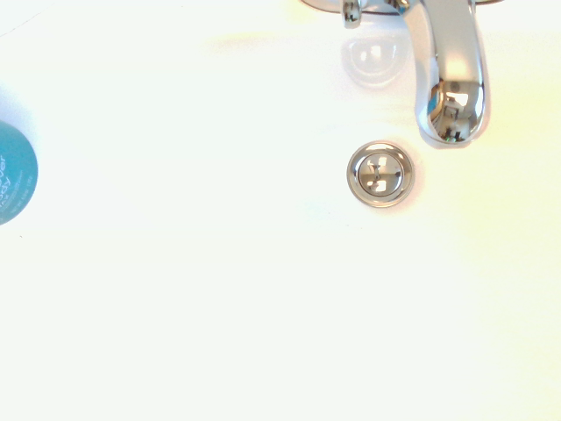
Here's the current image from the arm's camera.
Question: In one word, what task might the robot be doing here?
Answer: Unclear

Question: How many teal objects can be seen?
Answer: Just one

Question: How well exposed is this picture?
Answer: It is very bright and overexposed, with the white surface washed out.

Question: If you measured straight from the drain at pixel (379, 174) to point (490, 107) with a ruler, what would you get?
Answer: 11.2 cm

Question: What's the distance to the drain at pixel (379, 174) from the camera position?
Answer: 46.3 cm

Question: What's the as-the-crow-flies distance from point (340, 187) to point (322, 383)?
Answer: 16.8 cm

